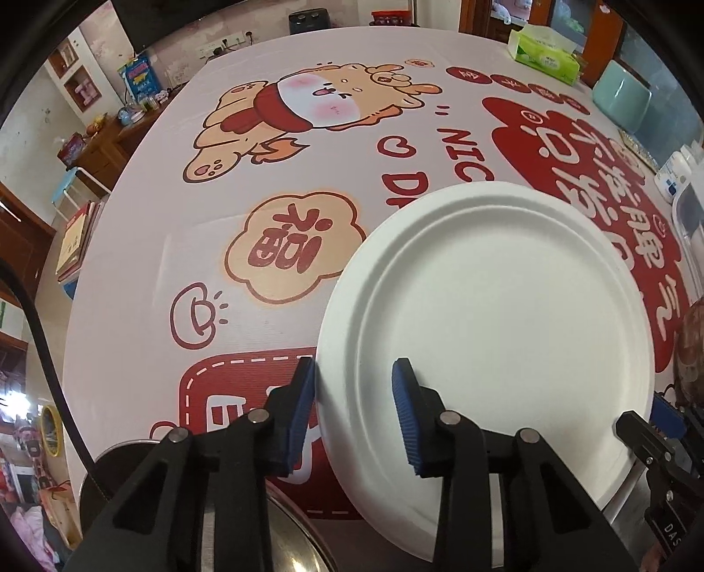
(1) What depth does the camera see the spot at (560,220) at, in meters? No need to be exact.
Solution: Around 0.14 meters.
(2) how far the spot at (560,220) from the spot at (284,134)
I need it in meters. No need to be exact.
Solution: Around 0.23 meters.
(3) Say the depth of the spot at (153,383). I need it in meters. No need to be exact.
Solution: Around 0.14 meters.
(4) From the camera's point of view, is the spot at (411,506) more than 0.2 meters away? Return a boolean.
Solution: False
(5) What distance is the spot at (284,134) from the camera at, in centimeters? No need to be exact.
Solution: Around 20 centimeters.
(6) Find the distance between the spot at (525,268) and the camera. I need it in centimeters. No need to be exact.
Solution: Around 14 centimeters.
